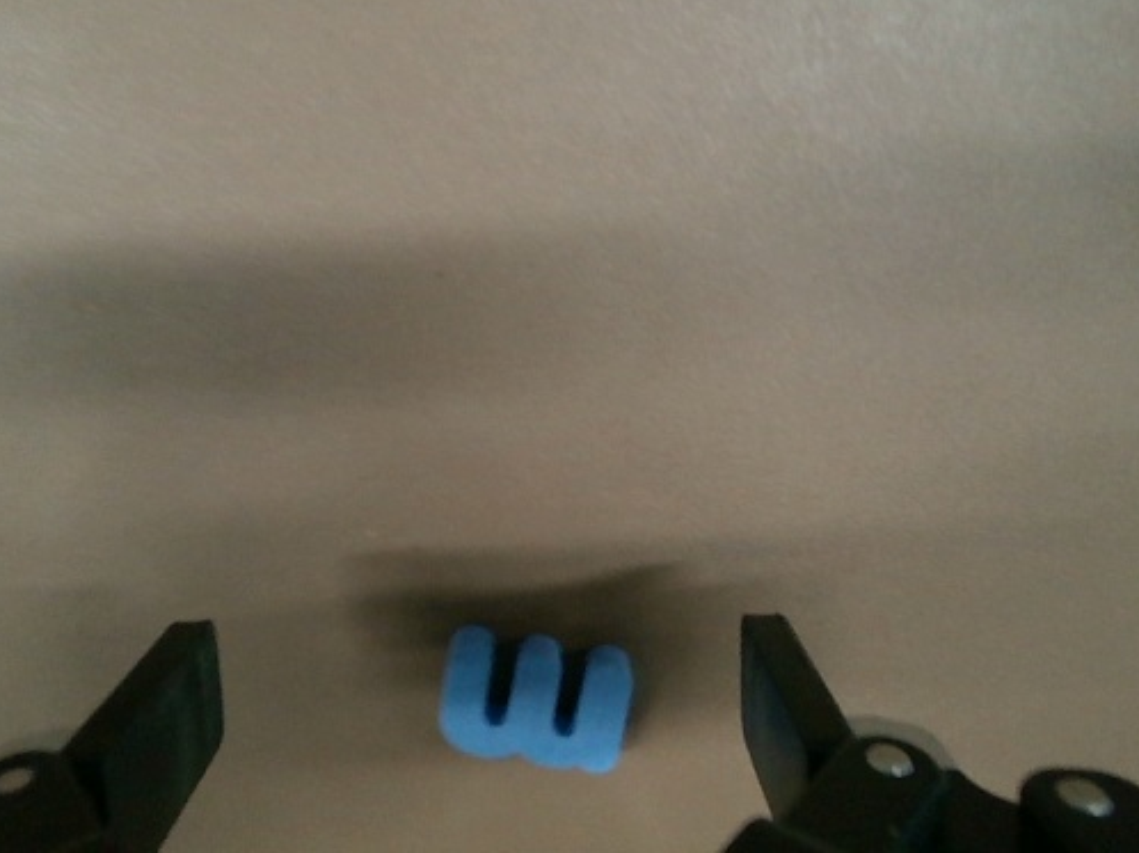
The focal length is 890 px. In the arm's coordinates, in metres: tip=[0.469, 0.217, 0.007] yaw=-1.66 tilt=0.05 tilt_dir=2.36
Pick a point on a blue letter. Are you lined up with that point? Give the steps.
Blue letter: pixel (538, 698)
Going straight down, the gripper lands at: (487, 598)
Gap right in the image ≈ 0.010 m
Gap up in the image ≈ -0.016 m
Image right, in the arm's axes = (cos(yaw), sin(yaw)) = (cos(-1.66), sin(-1.66)) = (-0.089, -0.996)
Image up, in the arm's axes = (-sin(yaw), cos(yaw)) = (0.996, -0.089)
Move = gap right × image right + gap up × image up = 0.010 × (-0.089, -0.996) + (-0.016) × (0.996, -0.089) = (-0.017, -0.009) m
New position = tip + move = (0.469, 0.217) + (-0.017, -0.009) = (0.452, 0.208) m
Distance to move = √((-0.017)² + (-0.009)²) = 0.019 m
Lined up (within 0.02 m)? 0.019 < 0.02, so yes
